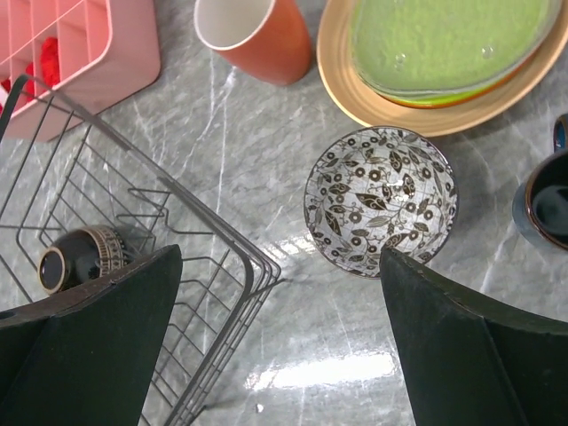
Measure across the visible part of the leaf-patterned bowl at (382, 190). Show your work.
Real size ≈ 11.6 cm
Edge pixels: (306, 223), (452, 176)
Size in the image = sqrt((452 - 306)^2 + (223 - 176)^2) = 153 px
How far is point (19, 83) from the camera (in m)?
0.410
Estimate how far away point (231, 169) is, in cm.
40.1
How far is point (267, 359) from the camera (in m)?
0.359
